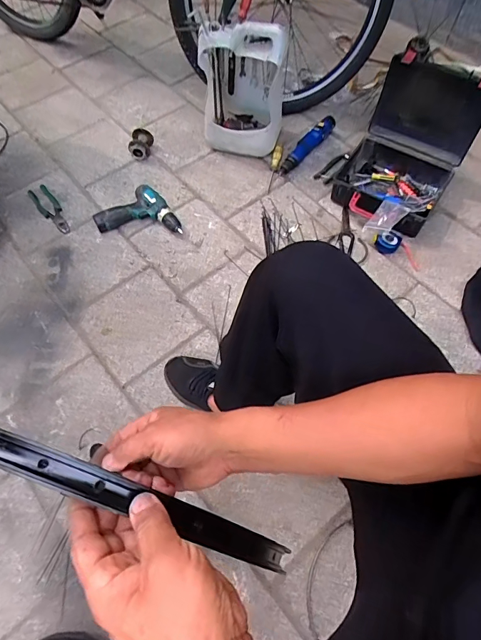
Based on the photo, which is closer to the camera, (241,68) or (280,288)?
(280,288)

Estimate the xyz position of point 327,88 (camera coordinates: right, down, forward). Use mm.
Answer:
(281, -751, 1330)

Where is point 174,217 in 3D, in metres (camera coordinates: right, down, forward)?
(-0.179, -0.278, 1.114)

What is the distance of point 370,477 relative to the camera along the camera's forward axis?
1.290 ft

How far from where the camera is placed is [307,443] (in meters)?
0.393

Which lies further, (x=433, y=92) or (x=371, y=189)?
(x=371, y=189)

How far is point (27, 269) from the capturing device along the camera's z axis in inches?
42.74

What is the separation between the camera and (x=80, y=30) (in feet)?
5.068

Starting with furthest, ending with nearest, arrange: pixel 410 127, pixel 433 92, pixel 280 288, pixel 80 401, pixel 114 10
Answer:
1. pixel 114 10
2. pixel 410 127
3. pixel 433 92
4. pixel 80 401
5. pixel 280 288

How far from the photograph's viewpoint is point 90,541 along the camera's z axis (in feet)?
0.993

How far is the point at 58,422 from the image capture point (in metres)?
0.895

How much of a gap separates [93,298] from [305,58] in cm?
97.7

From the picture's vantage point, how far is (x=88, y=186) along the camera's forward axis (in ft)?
3.956

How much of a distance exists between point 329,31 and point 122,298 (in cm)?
103.3

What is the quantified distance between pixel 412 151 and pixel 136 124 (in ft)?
2.806

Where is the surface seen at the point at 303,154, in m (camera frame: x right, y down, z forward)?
(0.195, -0.511, 1.263)

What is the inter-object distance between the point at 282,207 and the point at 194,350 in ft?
1.654

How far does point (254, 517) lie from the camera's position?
0.806m

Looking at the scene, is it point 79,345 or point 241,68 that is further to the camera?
point 241,68

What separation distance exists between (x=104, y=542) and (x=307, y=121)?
134.5 centimetres

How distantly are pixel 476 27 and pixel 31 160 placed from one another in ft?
4.959

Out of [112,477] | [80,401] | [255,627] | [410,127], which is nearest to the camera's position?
[112,477]

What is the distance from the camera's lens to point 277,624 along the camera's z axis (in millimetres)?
723
